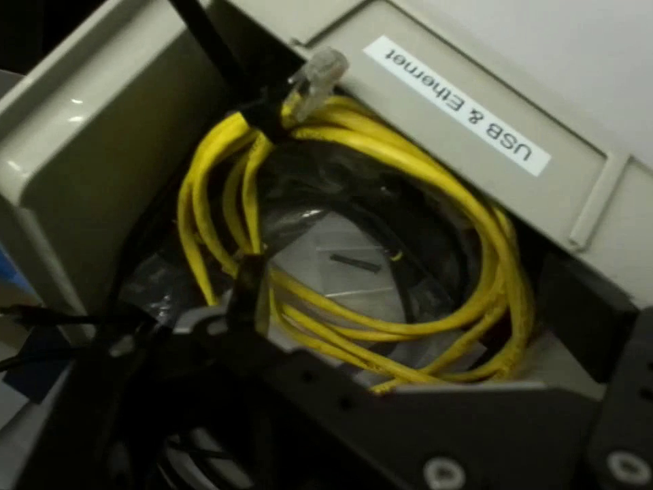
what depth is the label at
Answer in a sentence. Measured from the camera, the label is 16.2 cm away.
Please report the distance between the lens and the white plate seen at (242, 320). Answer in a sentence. I can't tell, because I don't see any white plate.
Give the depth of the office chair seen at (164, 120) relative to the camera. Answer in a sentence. I can't spot any office chair.
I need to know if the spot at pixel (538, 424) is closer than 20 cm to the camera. yes
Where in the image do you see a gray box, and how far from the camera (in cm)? (542, 204), 15.7 cm
